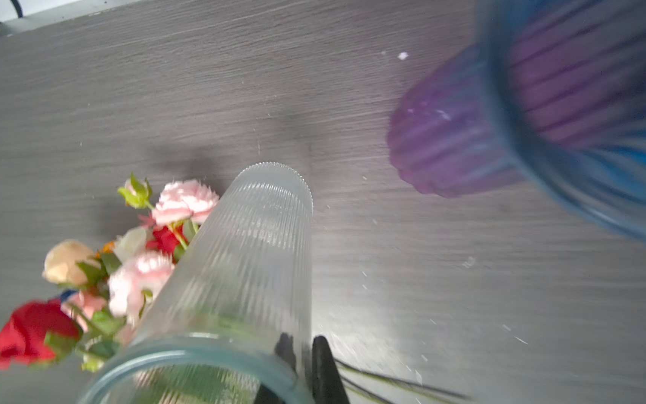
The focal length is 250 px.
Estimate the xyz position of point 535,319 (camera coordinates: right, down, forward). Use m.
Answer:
(0.213, 0.111, 0.277)

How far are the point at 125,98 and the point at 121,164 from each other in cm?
8.4

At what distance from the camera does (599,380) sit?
0.897 feet

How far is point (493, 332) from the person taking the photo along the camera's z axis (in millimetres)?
283

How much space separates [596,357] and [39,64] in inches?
30.06

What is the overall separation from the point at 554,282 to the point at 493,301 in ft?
0.185

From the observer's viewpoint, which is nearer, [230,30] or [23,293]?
[230,30]

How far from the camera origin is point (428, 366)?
0.970ft

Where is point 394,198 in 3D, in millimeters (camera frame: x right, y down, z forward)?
(77, -3, 286)

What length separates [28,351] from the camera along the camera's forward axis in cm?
20.8

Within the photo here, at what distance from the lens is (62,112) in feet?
1.111

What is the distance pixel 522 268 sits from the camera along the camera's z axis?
0.902 feet

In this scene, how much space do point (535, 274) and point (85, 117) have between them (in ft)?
1.906

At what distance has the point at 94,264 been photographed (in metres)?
0.292

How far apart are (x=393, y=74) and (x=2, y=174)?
0.603 metres

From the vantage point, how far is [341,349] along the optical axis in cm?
30.9

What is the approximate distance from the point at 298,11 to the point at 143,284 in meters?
0.326

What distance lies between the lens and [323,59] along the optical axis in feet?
0.938

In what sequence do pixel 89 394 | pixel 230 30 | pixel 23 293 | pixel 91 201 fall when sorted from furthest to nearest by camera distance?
pixel 23 293 > pixel 91 201 > pixel 230 30 > pixel 89 394

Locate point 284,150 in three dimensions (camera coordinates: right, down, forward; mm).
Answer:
(-48, -57, 300)

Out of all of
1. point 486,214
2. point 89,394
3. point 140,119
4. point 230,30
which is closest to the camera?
point 89,394

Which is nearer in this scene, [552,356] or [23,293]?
[552,356]

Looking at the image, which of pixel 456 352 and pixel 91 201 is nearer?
pixel 456 352
